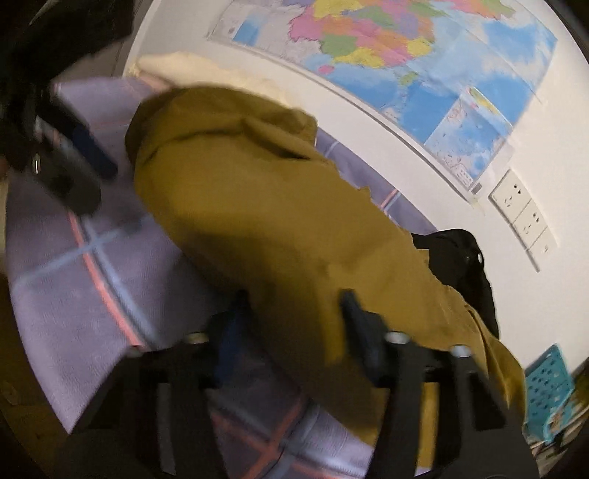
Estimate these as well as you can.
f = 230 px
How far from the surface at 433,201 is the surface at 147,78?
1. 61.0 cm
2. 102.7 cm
1. 61.0 cm
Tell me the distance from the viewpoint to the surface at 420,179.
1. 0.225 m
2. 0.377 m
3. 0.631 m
2. 0.377 m
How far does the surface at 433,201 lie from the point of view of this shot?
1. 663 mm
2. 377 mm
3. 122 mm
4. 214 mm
2. 377 mm
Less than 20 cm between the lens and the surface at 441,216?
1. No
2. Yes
1. No
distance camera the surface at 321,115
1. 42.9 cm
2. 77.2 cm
1. 42.9 cm
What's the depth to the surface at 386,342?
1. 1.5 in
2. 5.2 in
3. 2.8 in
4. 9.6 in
3. 2.8 in
